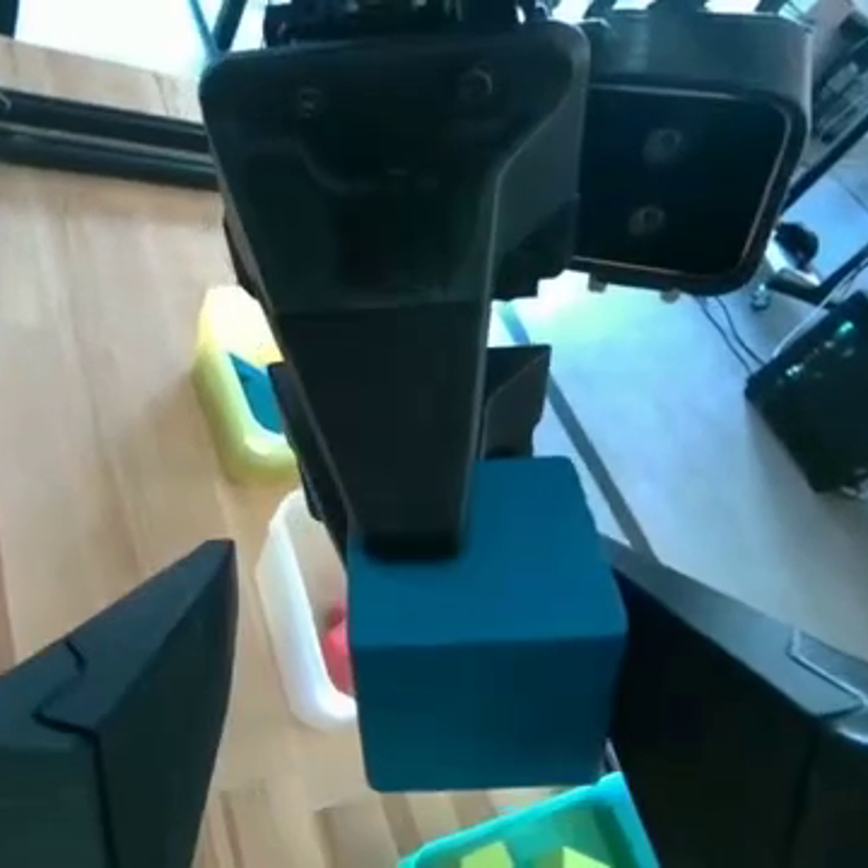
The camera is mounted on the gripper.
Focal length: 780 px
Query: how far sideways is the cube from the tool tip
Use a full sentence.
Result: The lateral shift required before the jaws line up with the cube is 0.6 cm to the right.
